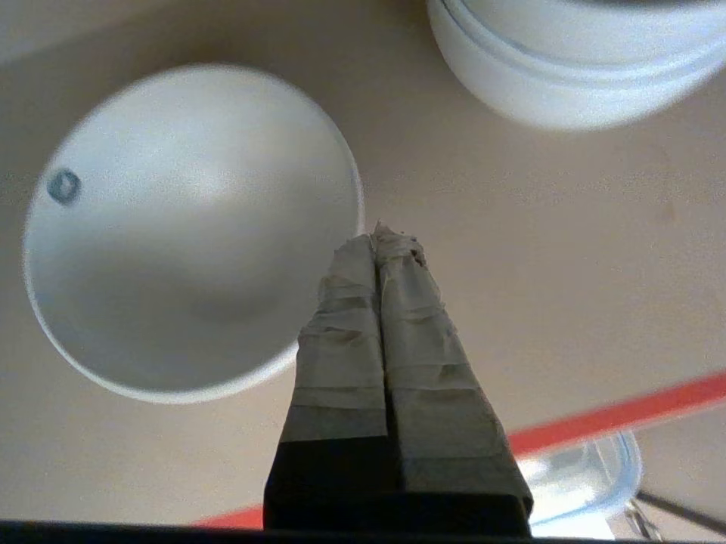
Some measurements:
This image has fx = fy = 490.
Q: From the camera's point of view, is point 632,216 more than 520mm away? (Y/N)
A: N
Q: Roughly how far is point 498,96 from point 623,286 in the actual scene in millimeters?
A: 93mm
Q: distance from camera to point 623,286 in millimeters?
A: 205mm
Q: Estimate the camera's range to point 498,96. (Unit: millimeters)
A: 192mm
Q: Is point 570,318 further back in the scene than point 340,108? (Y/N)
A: N
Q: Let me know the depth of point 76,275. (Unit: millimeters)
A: 174mm
